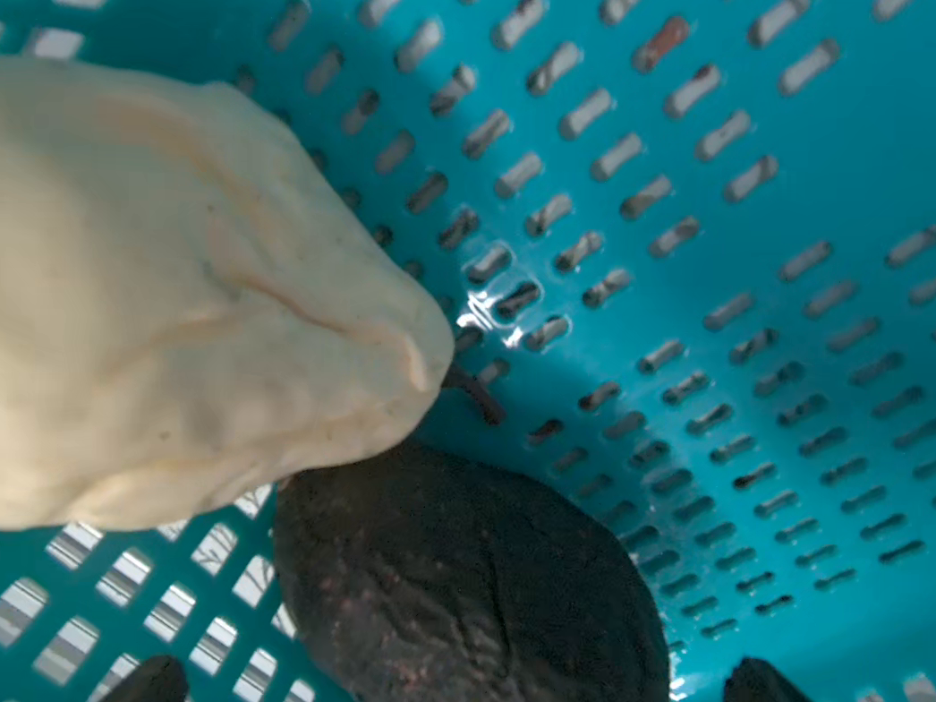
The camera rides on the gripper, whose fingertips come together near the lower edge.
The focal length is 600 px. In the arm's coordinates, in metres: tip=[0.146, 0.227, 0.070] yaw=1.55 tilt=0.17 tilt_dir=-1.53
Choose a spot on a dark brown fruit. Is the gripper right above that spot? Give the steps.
Dark brown fruit: at (467, 598)
Going straight down, the gripper lands at: (460, 651)
Error right in the image ≈ 0.000 m
Error up in the image ≈ 0.006 m
Image right, in the arm's axes = (cos(yaw), sin(yaw)) = (cos(1.55), sin(1.55)) = (0.021, 1.000)
Image up, in the arm's axes = (-sin(yaw), cos(yaw)) = (-1.000, 0.021)
Move = error right · image right + error up · image up = 0.000 · (0.021, 1.000) + 0.006 · (-1.000, 0.021) = (-0.006, 0.000) m
Target = tip + move = (0.146, 0.227) + (-0.006, 0.000) = (0.140, 0.227) m
Distance to move = √((-0.006)² + 0.000²) = 0.006 m
Lined up (within 0.02 m)? 0.006 < 0.02, so yes
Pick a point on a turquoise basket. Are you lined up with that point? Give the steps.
Turquoise basket: at (825, 135)
Going straight down, the gripper lands at: (460, 651)
Error right in the image ≈ 0.054 m
Error up in the image ≈ 0.072 m
Image right, in the arm's axes = (cos(yaw), sin(yaw)) = (cos(1.55), sin(1.55)) = (0.021, 1.000)
Image up, in the arm's axes = (-sin(yaw), cos(yaw)) = (-1.000, 0.021)
Move = error right · image right + error up · image up = 0.054 · (0.021, 1.000) + 0.072 · (-1.000, 0.021) = (-0.071, 0.056) m
Target = tip + move = (0.146, 0.227) + (-0.071, 0.056) = (0.075, 0.283) m
Distance to move = √((-0.071)² + 0.056²) = 0.090 m
Lined up (within 0.02 m)? 0.090 ≥ 0.02, so no
